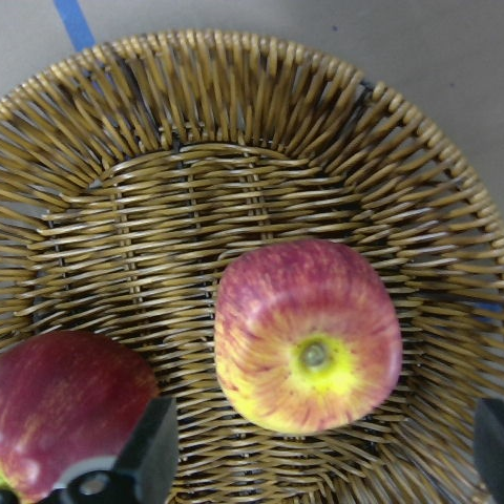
The width of the apple at (x=308, y=343) is 6.1 cm.
The apple at (x=308, y=343) lies at roughly 15.3 cm from the camera.
